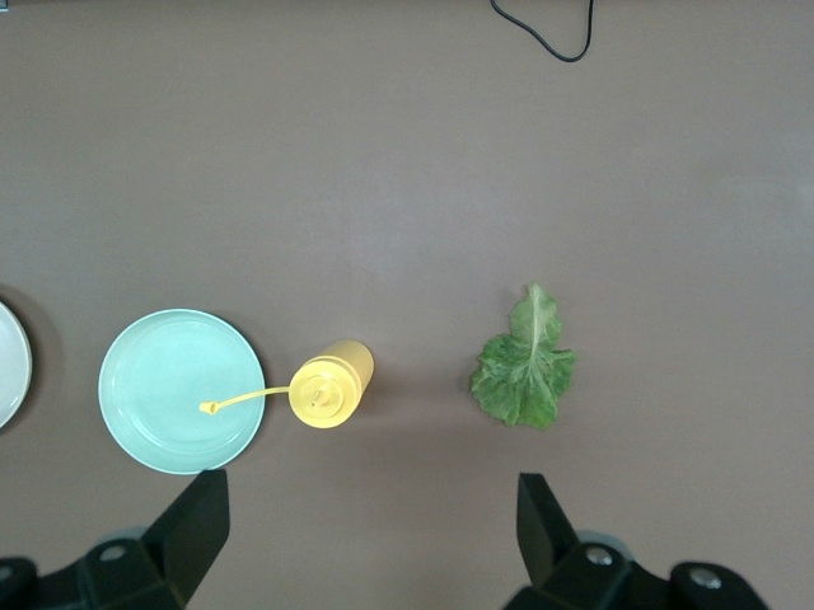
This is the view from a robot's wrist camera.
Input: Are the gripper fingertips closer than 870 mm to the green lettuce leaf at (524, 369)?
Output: Yep.
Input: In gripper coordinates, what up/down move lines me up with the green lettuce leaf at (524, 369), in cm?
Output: down by 6.1
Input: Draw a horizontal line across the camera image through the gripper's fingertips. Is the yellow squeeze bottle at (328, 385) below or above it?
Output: Above.
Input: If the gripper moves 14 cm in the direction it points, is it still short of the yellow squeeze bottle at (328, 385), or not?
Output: Yep.
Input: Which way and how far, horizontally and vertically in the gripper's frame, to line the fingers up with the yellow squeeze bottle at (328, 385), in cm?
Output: left by 5.8, down by 4.0
